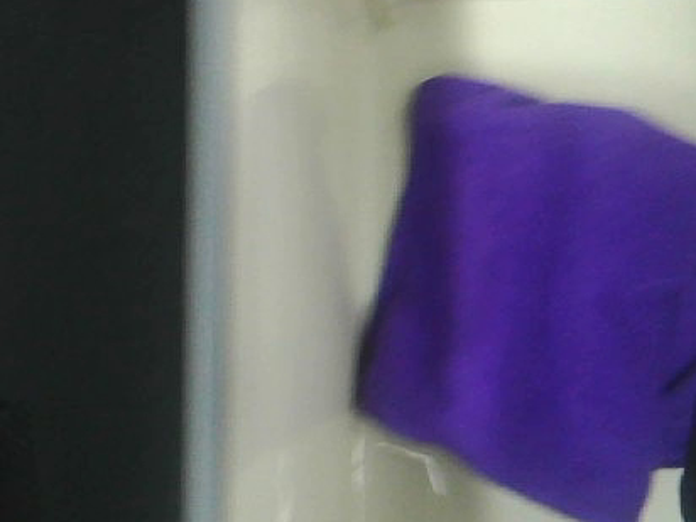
Q1. distance camera the spot at <409, 406>
A1. The camera is 35.7 cm from the spot at <409, 406>.

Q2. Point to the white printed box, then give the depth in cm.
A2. I can't answer that: there isn't a white printed box in the photo.

Q3. What's the z-distance of the towel at pixel <554, 369> from the camera?
A3. That's 34.8 cm.

